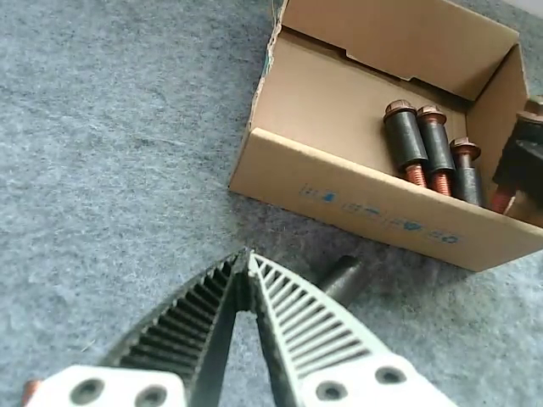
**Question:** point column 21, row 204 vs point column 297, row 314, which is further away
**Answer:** point column 21, row 204

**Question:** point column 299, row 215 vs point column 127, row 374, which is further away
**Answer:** point column 299, row 215

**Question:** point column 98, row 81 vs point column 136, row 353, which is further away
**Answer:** point column 98, row 81

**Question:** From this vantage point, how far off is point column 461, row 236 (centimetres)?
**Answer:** 18.9

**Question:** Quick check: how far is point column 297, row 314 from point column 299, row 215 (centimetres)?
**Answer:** 10.8

